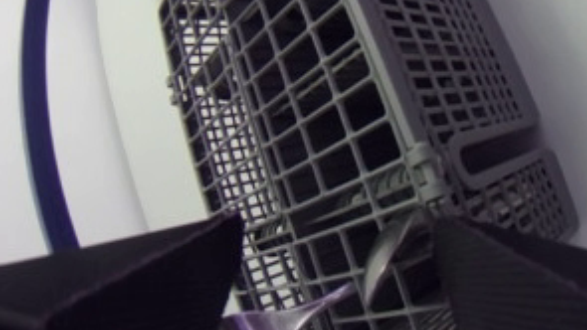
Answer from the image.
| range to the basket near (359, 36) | 143 mm |
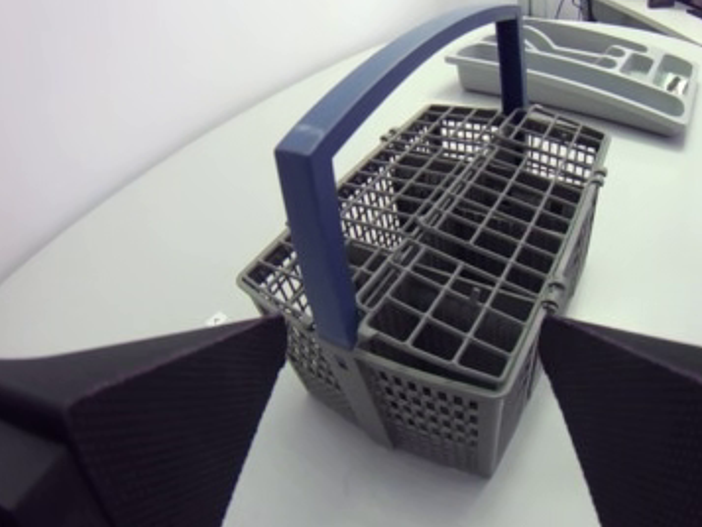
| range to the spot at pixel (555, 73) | 560 mm |
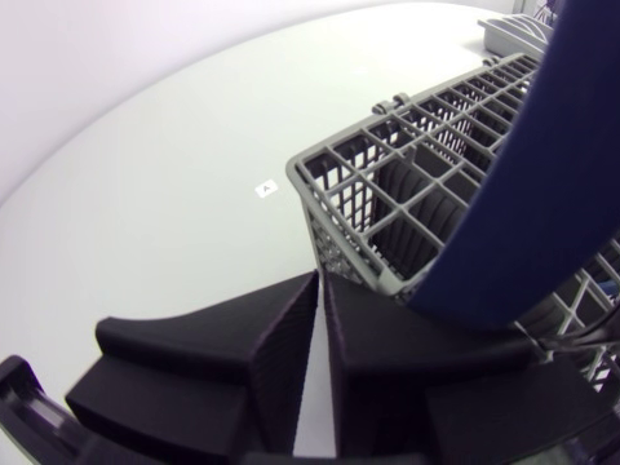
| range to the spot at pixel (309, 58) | 397 mm |
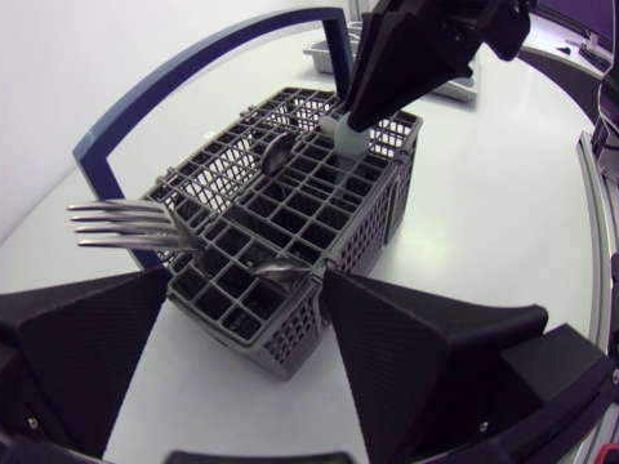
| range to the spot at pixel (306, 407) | 205 mm |
